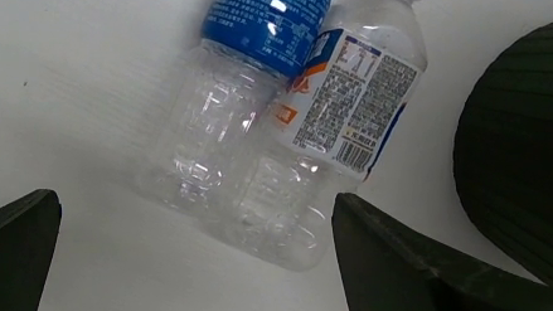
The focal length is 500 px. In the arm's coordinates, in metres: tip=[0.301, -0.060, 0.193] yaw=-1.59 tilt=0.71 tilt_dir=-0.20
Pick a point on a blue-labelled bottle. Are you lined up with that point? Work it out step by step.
Blue-labelled bottle: at (261, 48)
Where the gripper would land if it went straight down: (162, 120)
Gap right in the image: about 0.049 m
Gap up in the image: about 0.046 m
Image right, in the arm's axes = (cos(yaw), sin(yaw)) = (cos(-1.59), sin(-1.59)) = (-0.019, -1.000)
Image up, in the arm's axes = (-sin(yaw), cos(yaw)) = (1.000, -0.019)
Move = gap right * image right + gap up * image up = 0.049 * (-0.019, -1.000) + 0.046 * (1.000, -0.019) = (0.045, -0.050) m
New position = tip + move = (0.301, -0.060) + (0.045, -0.050) = (0.346, -0.110) m
Length of the move = sqrt(0.045^2 + (-0.050)^2) = 0.067 m
Lined up (within 0.02 m)? 0.067 >= 0.02, so no
